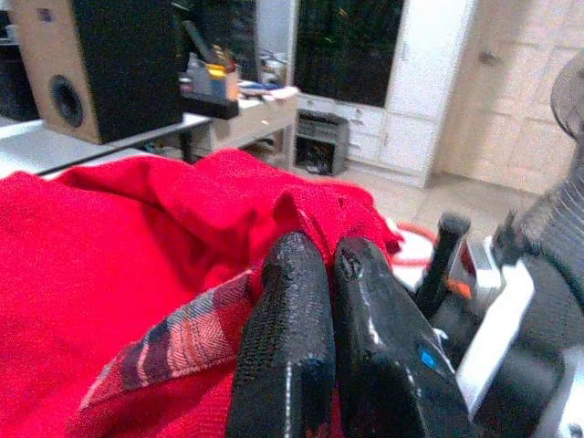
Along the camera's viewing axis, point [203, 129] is 105.4 cm out.
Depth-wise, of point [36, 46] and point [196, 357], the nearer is point [196, 357].
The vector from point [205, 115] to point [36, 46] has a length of 39.9 cm.
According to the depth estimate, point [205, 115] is 103.5 cm from the camera.
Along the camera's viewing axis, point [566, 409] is 12.9 cm out.
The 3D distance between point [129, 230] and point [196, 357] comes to 13.5 cm.
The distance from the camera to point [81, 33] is 72.6 cm.
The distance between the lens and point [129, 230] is 22.0 cm.
